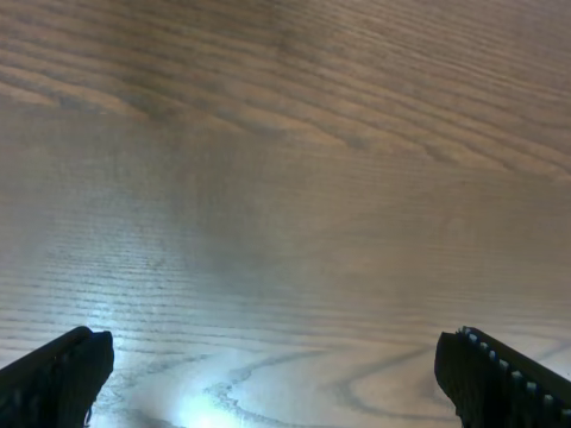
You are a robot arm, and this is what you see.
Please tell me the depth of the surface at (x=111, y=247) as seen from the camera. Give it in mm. The surface at (x=111, y=247) sits about 282mm away.
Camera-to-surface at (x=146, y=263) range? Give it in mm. About 291mm from the camera.
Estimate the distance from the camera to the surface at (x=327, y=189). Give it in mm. 329mm or so.
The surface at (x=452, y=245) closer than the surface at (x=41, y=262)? Nope.
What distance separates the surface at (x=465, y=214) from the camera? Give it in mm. 377mm.
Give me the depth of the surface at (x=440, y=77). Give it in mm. Roughly 351mm.
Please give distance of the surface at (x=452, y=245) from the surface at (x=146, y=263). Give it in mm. The distance is about 280mm.
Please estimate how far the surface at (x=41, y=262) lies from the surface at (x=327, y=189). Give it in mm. Approximately 224mm.
